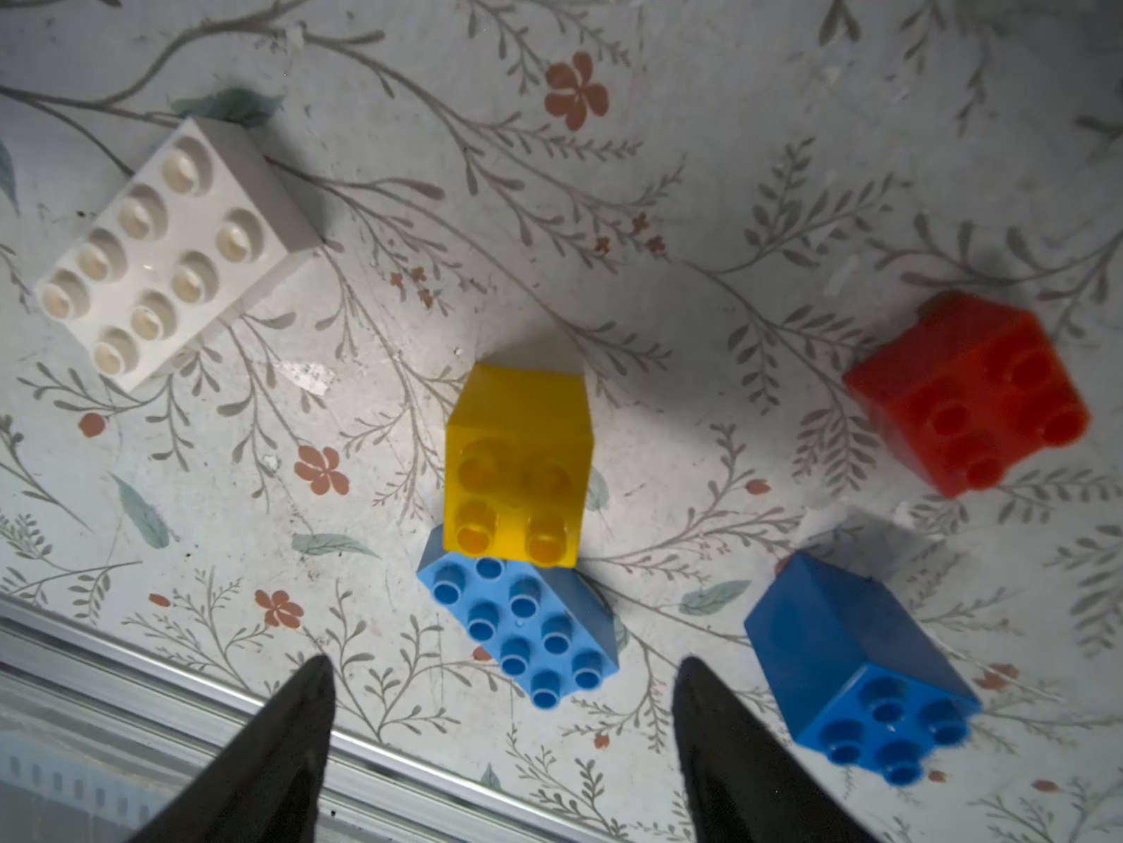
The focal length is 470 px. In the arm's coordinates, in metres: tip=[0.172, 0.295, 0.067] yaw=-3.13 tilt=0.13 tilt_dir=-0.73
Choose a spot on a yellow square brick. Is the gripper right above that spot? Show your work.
Yellow square brick: pixel (516, 468)
Going straight down, the gripper lands at: (531, 508)
Error right in the picture ≈ -0.001 m
Error up in the picture ≈ 0.035 m
Picture right, in the arm's axes = (cos(yaw), sin(yaw)) = (cos(-3.13), sin(-3.13)) = (-1.000, -0.012)
Picture up, in the arm's axes = (-sin(yaw), cos(yaw)) = (0.012, -1.000)
Move = error right * picture right + error up * picture up = -0.001 * (-1.000, -0.012) + 0.035 * (0.012, -1.000) = (0.001, -0.035) m
Target = tip + move = (0.172, 0.295) + (0.001, -0.035) = (0.173, 0.260) m
Distance to move = sqrt(0.001^2 + (-0.035)^2) = 0.035 m
Lined up (within 0.02 m)? 0.035 >= 0.02, so no
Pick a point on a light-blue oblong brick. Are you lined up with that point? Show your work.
Light-blue oblong brick: pixel (523, 627)
Going straight down, the gripper lands at: (531, 508)
Error right in the picture ≈ 0.000 m
Error up in the picture ≈ -0.028 m
Picture right, in the arm's axes = (cos(yaw), sin(yaw)) = (cos(-3.13), sin(-3.13)) = (-1.000, -0.012)
Picture up, in the arm's axes = (-sin(yaw), cos(yaw)) = (0.012, -1.000)
Move = error right * picture right + error up * picture up = 0.000 * (-1.000, -0.012) + (-0.028) * (0.012, -1.000) = (0.000, 0.028) m
Target = tip + move = (0.172, 0.295) + (0.000, 0.028) = (0.172, 0.323) m
Distance to move = sqrt(0.000^2 + 0.028^2) = 0.028 m
Lined up (within 0.02 m)? 0.028 >= 0.02, so no
